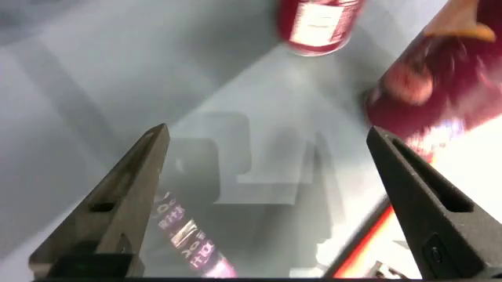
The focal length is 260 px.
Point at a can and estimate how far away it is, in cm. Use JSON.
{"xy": [316, 23], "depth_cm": 18.1}
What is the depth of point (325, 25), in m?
0.182
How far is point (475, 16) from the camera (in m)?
0.102
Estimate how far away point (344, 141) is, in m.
0.187
